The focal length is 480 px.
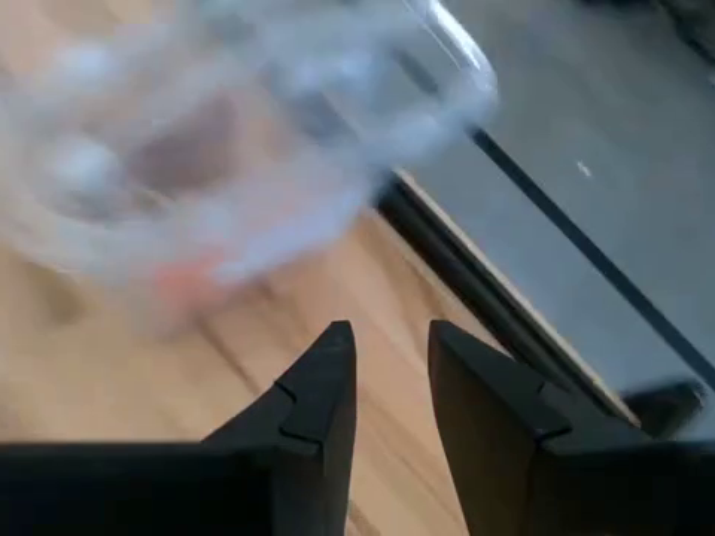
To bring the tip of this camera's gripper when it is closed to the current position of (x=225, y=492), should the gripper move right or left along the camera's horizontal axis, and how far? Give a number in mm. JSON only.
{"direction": "left", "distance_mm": 16}

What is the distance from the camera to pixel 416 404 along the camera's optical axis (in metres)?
0.30

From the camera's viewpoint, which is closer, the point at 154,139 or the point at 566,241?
the point at 154,139

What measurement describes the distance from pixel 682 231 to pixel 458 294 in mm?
1890

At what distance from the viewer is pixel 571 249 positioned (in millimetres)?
1599

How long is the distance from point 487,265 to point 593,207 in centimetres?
157.4

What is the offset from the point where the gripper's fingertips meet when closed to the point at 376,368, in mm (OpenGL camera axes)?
(4, -44, -190)

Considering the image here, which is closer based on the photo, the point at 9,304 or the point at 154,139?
the point at 9,304

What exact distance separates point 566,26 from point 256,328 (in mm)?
2428

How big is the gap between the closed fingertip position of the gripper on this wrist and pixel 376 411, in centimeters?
19.1

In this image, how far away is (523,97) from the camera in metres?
1.86

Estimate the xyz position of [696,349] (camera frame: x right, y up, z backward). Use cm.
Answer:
(109.6, -26.3, -159.4)

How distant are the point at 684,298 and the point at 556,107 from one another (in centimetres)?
83.5

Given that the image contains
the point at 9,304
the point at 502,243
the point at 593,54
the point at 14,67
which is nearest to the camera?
the point at 9,304

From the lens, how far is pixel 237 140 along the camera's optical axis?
1.124 ft

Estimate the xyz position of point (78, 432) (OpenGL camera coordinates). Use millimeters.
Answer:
(-138, -81, -233)

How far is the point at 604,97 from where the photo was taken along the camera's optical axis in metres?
2.05

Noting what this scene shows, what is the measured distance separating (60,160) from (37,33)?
10.9 centimetres

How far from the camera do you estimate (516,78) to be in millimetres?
1897

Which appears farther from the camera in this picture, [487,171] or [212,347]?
[487,171]

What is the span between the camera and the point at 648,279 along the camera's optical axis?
166.4 centimetres

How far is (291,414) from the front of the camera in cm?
6.4

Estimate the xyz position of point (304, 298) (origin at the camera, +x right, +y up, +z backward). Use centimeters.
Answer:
(-3.4, -1.9, -30.5)

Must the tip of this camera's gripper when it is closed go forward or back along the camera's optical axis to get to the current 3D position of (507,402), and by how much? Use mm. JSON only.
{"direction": "back", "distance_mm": 41}

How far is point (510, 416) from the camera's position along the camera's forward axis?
0.07m

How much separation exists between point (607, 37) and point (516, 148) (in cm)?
103.5

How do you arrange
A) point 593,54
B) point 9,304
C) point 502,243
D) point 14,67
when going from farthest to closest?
point 593,54
point 502,243
point 14,67
point 9,304
